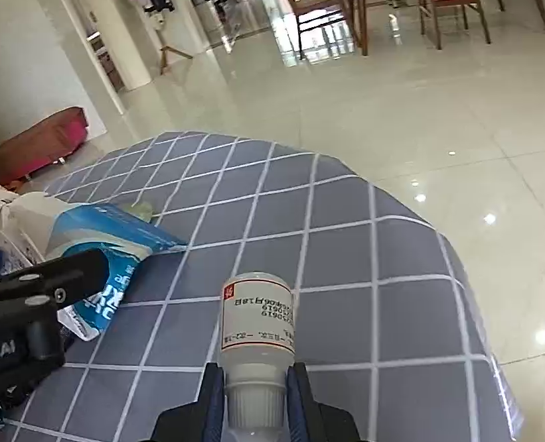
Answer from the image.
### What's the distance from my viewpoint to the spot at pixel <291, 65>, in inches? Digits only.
119.4

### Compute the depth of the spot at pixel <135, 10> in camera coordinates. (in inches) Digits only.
157.5

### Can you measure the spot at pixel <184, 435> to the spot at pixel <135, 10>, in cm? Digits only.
484.9

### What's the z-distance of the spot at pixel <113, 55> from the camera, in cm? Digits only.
390.5

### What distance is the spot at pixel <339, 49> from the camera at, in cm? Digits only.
302.8

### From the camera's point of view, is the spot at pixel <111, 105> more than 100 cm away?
Yes

